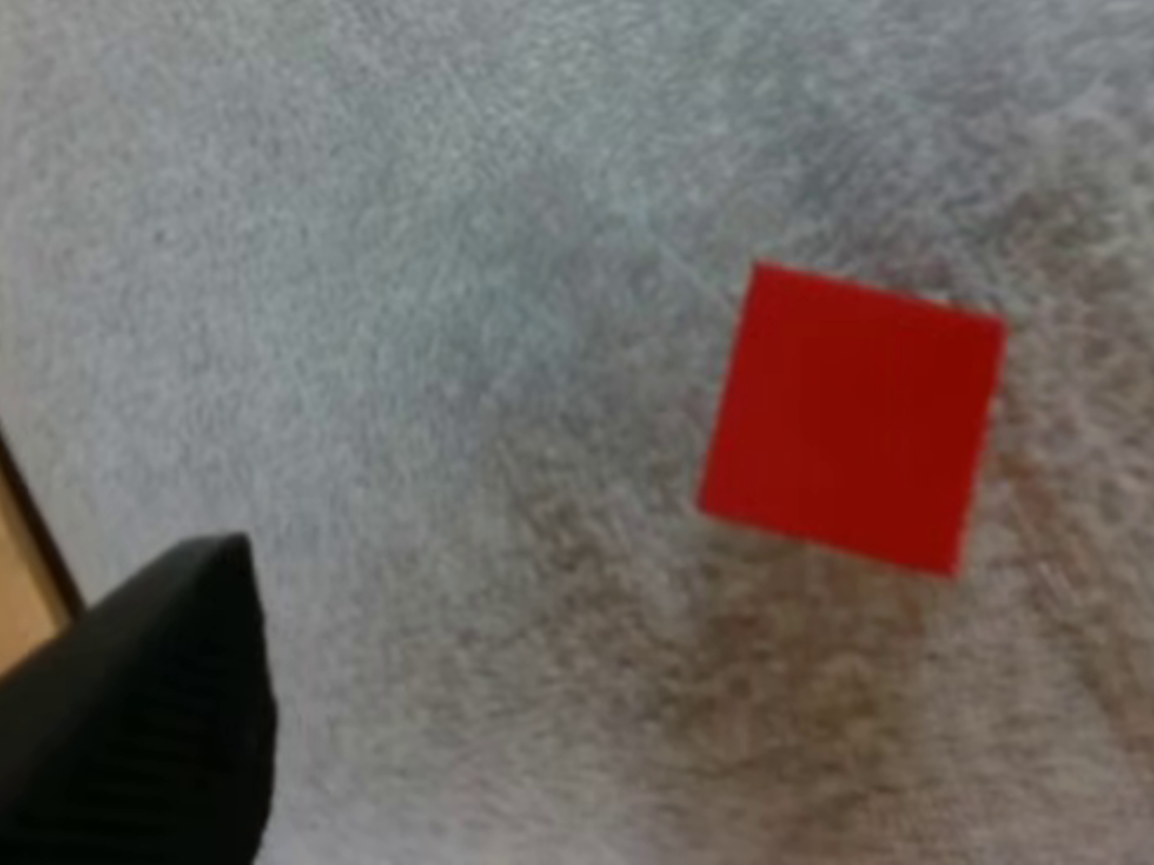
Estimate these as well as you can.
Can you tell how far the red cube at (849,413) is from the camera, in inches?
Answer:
approx. 8.3 inches
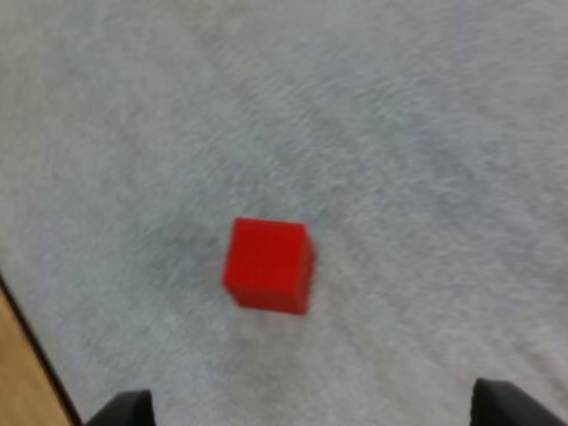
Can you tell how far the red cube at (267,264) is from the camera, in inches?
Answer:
approx. 14.3 inches
